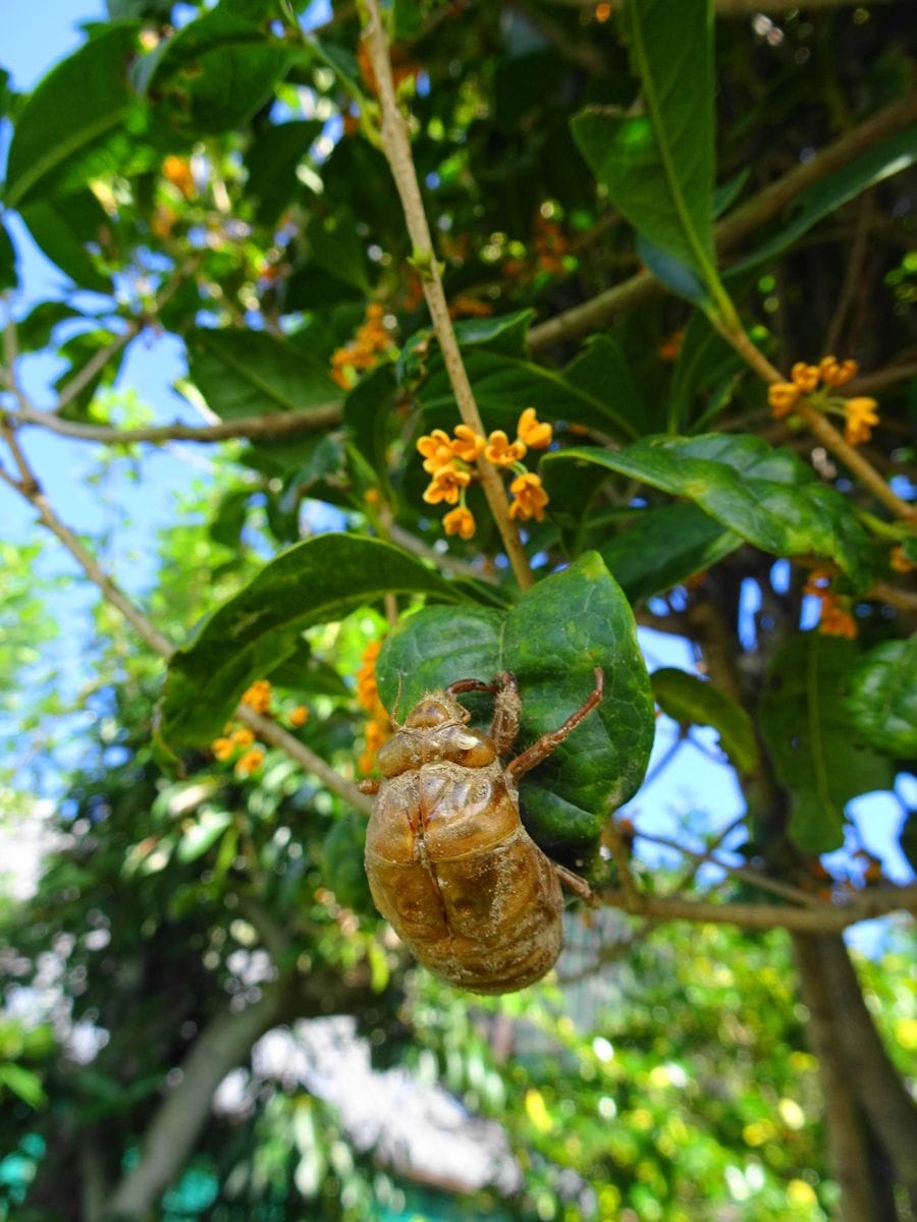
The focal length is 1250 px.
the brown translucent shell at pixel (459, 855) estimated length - 3.4cm
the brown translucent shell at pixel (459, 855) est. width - 1.9cm
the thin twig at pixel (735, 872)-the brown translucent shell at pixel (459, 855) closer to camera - the brown translucent shell
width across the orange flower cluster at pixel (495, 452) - 1.7cm
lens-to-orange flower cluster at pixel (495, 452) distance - 16.2cm
